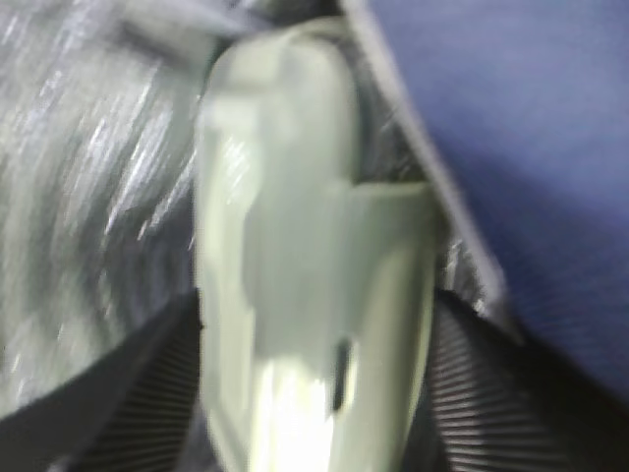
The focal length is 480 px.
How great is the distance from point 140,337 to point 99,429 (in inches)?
1.13

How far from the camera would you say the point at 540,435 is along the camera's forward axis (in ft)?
0.21

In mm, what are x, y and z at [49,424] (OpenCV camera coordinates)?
(-36, 28, 66)

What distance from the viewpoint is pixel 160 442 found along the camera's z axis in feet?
0.29

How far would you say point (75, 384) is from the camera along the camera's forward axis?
0.255 ft

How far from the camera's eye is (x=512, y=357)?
0.280 ft

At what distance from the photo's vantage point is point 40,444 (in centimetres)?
6.0

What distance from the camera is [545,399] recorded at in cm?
7.3

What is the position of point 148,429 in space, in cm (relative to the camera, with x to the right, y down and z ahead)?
(-2.8, 3.6, 8.2)

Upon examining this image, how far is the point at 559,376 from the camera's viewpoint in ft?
0.26

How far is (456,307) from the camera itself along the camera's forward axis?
0.10 m

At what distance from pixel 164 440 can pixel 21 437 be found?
1.31 inches

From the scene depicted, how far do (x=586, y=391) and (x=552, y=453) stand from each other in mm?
20

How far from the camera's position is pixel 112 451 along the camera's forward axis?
67 mm

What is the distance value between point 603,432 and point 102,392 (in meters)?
0.07

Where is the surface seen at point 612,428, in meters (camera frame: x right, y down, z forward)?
(0.040, 0.028, 0.065)

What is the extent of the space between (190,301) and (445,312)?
5.6 cm
